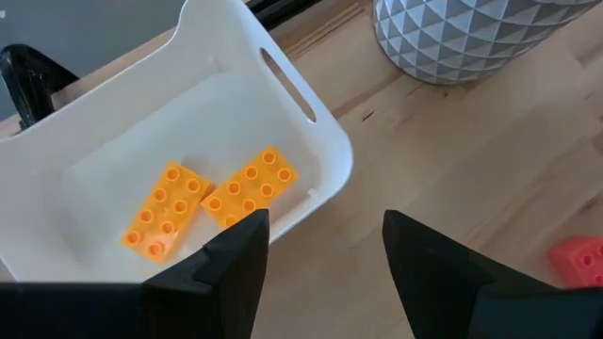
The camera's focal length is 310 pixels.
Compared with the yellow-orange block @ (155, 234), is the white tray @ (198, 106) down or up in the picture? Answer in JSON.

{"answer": "up"}

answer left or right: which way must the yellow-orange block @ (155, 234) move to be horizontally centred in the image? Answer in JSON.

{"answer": "right"}

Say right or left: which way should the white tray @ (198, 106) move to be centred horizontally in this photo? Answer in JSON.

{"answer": "right"}

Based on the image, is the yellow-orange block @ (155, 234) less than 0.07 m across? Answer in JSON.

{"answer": true}

